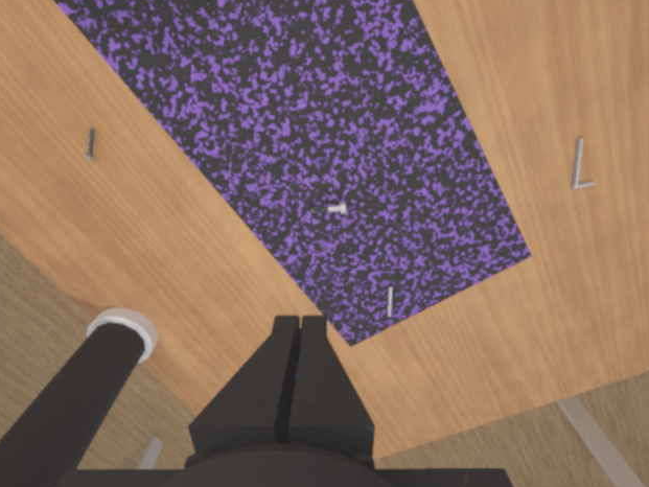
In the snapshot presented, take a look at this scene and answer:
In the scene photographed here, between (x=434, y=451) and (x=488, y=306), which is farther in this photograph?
(x=434, y=451)

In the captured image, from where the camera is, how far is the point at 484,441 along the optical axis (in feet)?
7.051

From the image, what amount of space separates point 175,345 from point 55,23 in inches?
16.29

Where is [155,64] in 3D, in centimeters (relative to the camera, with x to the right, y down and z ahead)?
(-17.1, -18.1, 34.5)

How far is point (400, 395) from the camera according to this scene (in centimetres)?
57.2

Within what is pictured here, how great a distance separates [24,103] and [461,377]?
2.218 feet

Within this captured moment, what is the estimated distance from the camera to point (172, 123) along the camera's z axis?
372 mm

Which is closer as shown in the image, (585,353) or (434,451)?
(585,353)

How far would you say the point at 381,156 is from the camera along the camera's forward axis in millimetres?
389

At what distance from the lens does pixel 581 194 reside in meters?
0.412

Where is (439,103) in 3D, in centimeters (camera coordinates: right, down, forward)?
(12.2, -14.8, 36.4)

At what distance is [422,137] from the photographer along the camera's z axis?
379mm

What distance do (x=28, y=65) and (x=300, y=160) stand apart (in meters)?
0.289

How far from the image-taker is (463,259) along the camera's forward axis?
0.451 m

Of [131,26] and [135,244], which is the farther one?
[135,244]

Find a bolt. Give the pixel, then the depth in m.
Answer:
(331, 208), 0.406 m

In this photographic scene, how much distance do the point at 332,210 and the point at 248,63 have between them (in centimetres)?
17.8

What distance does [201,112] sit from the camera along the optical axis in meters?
0.367

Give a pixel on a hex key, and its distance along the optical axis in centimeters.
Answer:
[578,166], 39.1 centimeters
